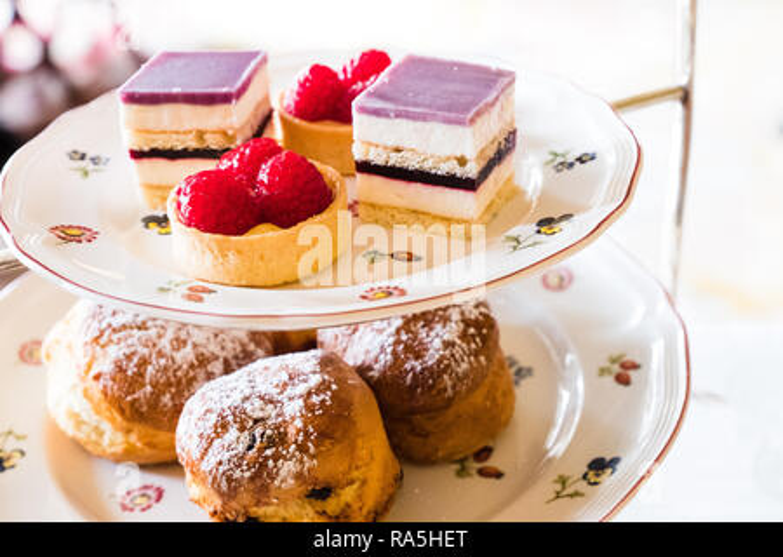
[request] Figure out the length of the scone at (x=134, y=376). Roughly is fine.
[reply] 0.06 m
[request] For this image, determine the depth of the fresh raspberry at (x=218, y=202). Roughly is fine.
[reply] 0.36 m
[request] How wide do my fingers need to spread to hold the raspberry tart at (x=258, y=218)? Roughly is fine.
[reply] 0.05 m
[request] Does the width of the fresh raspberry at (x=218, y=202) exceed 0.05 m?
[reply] nope
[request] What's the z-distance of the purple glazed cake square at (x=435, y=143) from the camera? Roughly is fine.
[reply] 0.38 m
